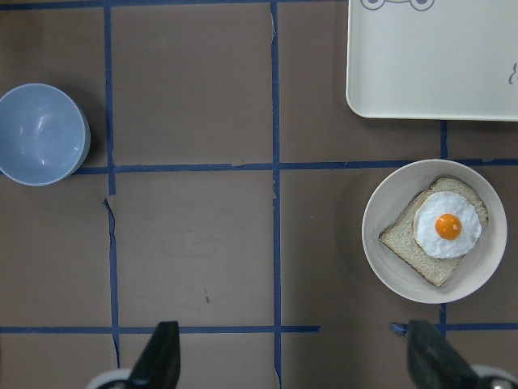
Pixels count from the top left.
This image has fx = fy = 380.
**To push the plate @ (414, 177) off the farther of the photo's left and right edges, which side of it do I poke, right or left?
A. left
B. right**
B. right

**Between saying the plate @ (414, 177) is on the photo's right and saying it is on the photo's left, which is accurate, the first or the second?
A. the second
B. the first**
B. the first

